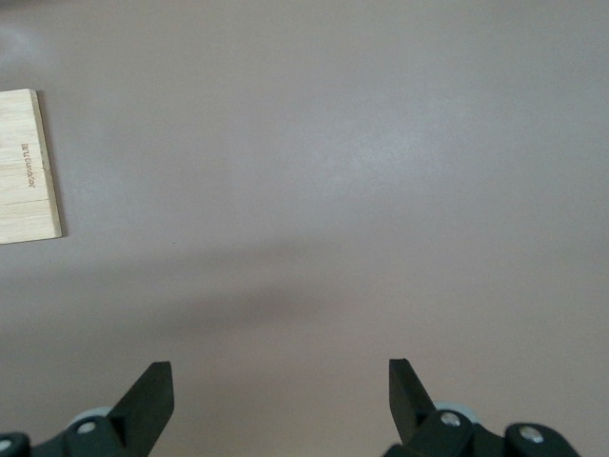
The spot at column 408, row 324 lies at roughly 60.8 cm from the camera.
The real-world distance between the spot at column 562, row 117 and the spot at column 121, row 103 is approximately 69.3 cm.
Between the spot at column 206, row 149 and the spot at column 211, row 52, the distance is 14.8 cm.
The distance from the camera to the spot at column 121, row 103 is 58.3 cm.
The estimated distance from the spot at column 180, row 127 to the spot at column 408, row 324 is 48.9 cm.
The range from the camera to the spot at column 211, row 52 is 57.1 cm.
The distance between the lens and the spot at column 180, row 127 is 58.5 cm.
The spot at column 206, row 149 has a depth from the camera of 58.7 cm.
